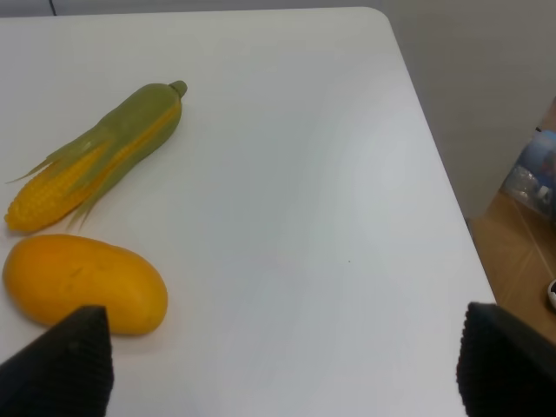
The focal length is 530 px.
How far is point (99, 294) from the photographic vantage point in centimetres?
35.3

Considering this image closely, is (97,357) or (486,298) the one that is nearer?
(97,357)

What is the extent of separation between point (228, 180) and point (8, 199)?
184 mm

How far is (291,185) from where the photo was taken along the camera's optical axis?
0.478 metres

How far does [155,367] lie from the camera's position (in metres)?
0.373

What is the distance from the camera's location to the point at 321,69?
0.580 m

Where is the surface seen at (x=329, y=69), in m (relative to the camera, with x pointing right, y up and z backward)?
(0.054, 0.152, -0.580)

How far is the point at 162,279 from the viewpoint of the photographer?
0.414 meters

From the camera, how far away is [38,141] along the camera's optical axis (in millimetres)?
493

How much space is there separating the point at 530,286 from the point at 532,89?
685mm

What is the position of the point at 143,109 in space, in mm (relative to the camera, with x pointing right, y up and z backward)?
(-117, 86, -458)

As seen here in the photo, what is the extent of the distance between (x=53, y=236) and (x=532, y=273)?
1391 millimetres

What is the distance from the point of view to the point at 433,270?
432 mm

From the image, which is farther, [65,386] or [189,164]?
[189,164]

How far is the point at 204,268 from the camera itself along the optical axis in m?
0.422

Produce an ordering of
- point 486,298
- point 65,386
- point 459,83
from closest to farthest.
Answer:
point 65,386 < point 486,298 < point 459,83

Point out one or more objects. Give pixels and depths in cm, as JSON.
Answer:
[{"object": "orange-yellow mango", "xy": [85, 281], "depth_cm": 35.4}]

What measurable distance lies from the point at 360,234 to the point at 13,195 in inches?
11.67
